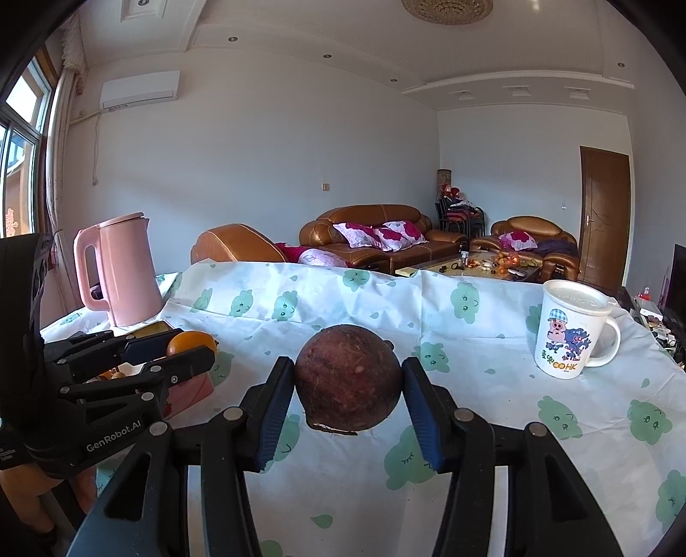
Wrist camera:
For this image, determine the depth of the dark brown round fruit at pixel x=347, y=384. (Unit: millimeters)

Roughly 97 mm

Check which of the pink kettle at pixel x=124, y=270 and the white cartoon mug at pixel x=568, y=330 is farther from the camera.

The pink kettle

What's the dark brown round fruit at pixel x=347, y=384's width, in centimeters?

Roughly 4.5 cm

